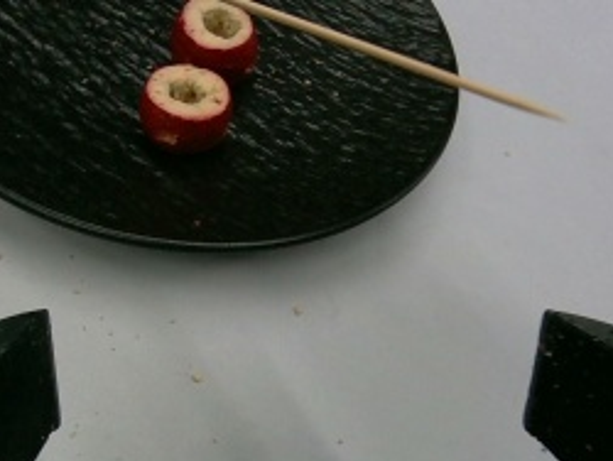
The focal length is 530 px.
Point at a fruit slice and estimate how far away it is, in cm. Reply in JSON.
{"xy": [187, 96], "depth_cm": 17.4}
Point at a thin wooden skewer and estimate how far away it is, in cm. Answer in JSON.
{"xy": [400, 60], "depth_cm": 20.8}
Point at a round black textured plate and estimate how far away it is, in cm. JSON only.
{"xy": [13, 77], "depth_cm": 17.3}
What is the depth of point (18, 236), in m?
0.16
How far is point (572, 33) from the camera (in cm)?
27.7
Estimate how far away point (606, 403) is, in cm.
7.7
